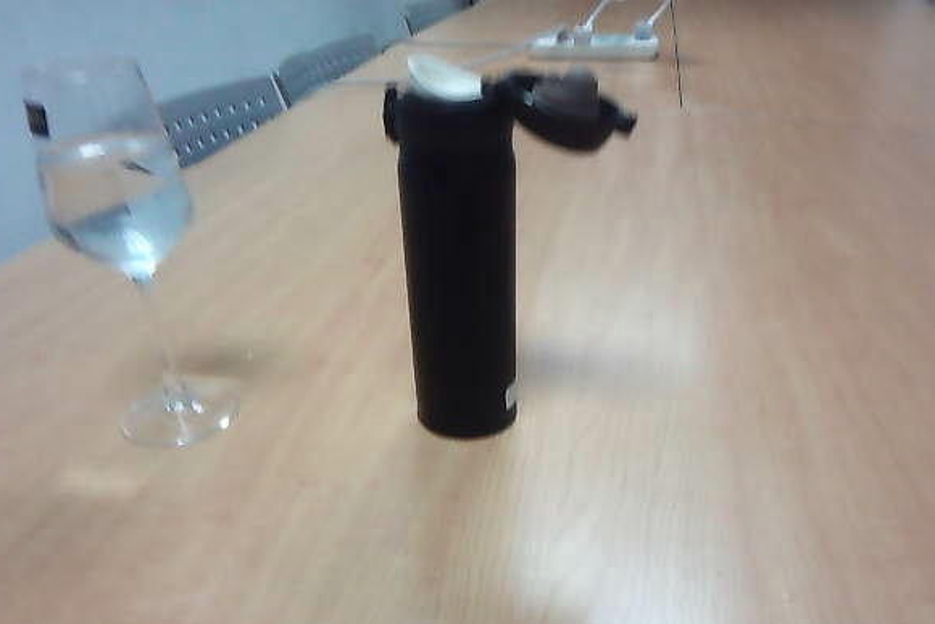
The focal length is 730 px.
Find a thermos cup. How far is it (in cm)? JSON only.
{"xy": [457, 274], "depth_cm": 40.2}
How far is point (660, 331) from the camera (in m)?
0.569
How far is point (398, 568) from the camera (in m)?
0.369
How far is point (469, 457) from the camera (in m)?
0.446
